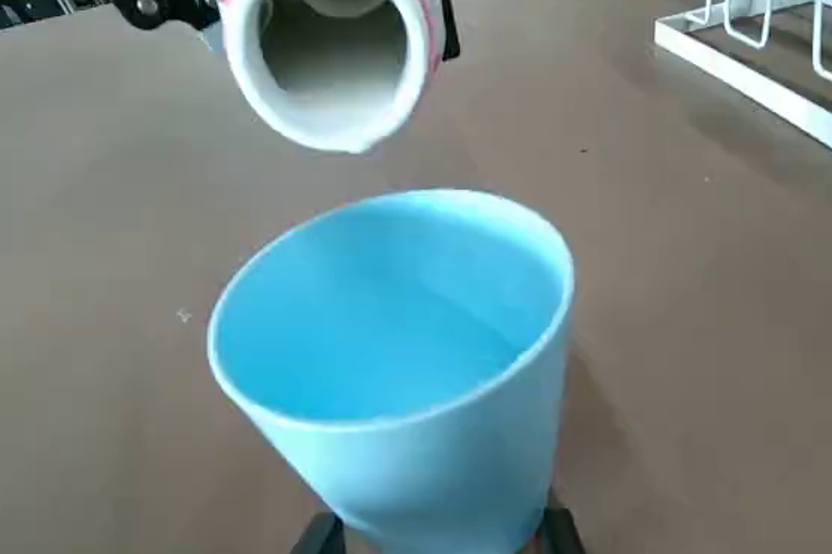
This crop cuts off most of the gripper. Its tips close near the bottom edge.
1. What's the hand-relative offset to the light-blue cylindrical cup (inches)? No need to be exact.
1 in left, 2 in up, 0 in forward
